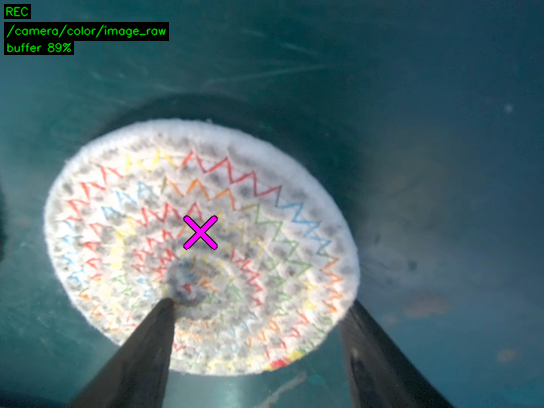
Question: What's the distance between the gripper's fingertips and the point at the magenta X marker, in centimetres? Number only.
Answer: 3.8

